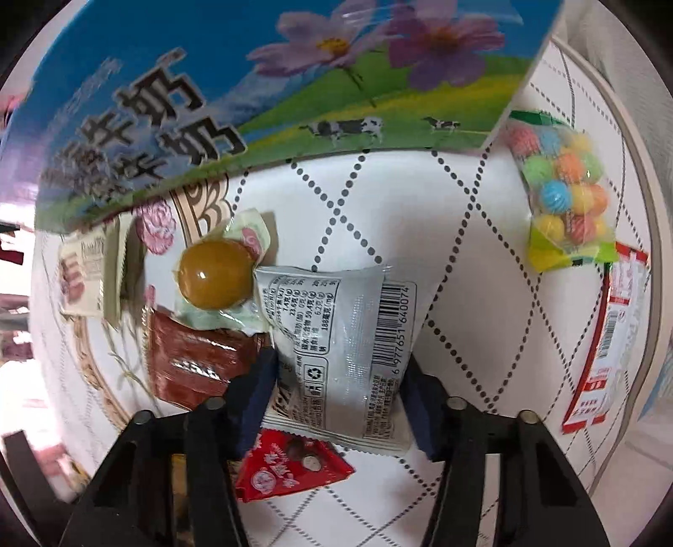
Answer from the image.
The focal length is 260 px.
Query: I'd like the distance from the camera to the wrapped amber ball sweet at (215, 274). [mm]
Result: 110 mm from the camera.
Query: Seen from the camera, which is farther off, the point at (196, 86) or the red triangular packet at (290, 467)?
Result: The red triangular packet at (290, 467) sits farther back.
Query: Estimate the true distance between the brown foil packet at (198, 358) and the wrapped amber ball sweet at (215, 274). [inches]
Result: 1.9 in or so.
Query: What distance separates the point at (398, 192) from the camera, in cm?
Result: The camera is 12.4 cm from the point at (398, 192).
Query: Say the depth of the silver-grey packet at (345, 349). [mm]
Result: Approximately 106 mm.
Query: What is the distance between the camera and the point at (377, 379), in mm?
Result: Approximately 103 mm.
